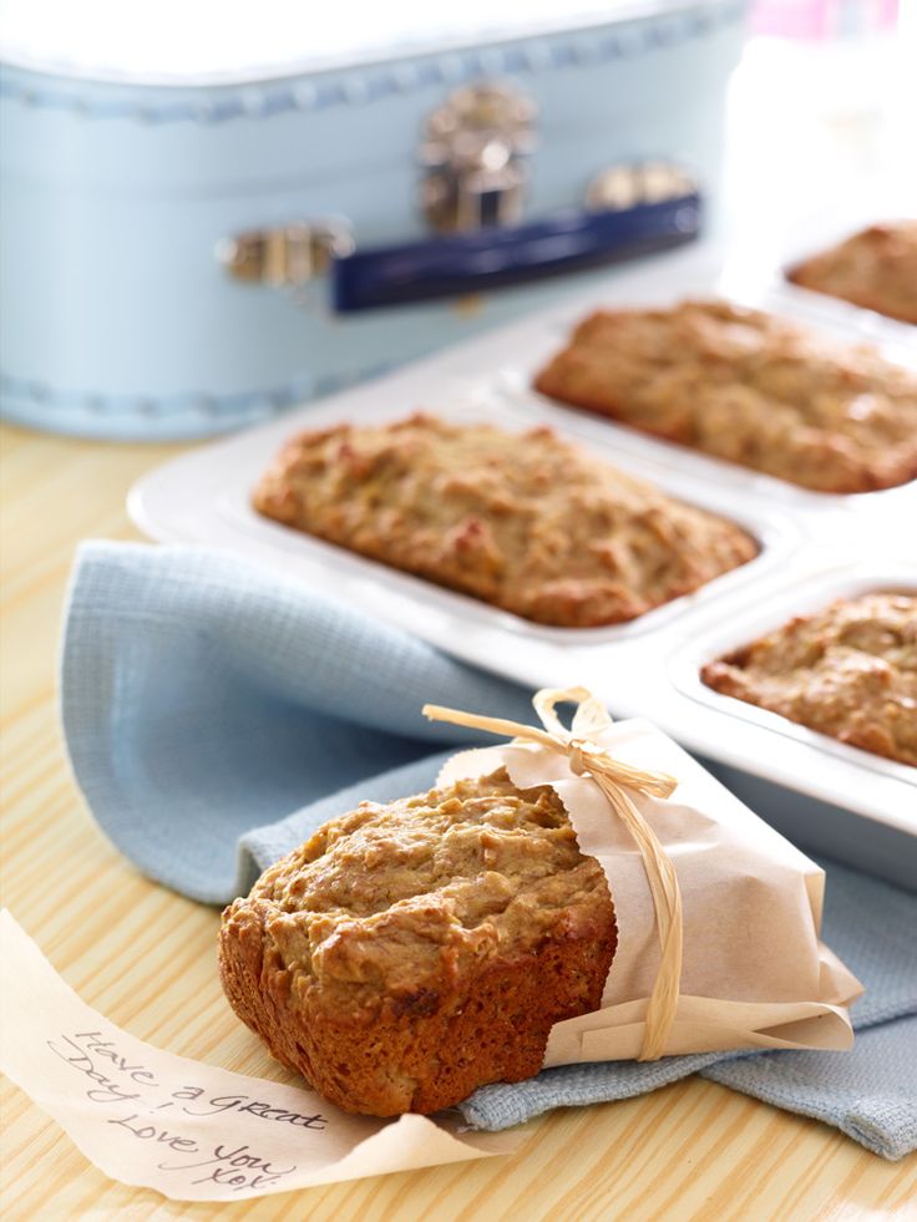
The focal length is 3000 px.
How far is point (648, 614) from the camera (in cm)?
61.9
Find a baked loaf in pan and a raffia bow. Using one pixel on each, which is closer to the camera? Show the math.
Baked loaf in pan: at (500, 516), depth ≈ 64.0 cm
Raffia bow: at (622, 807), depth ≈ 52.3 cm
Compare the depths: 52.3 < 64.0
Answer: raffia bow
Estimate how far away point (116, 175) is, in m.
0.698
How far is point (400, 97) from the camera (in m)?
0.720
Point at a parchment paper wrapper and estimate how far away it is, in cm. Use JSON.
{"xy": [720, 911], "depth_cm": 52.0}
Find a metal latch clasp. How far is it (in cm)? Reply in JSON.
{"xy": [476, 157], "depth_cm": 73.5}
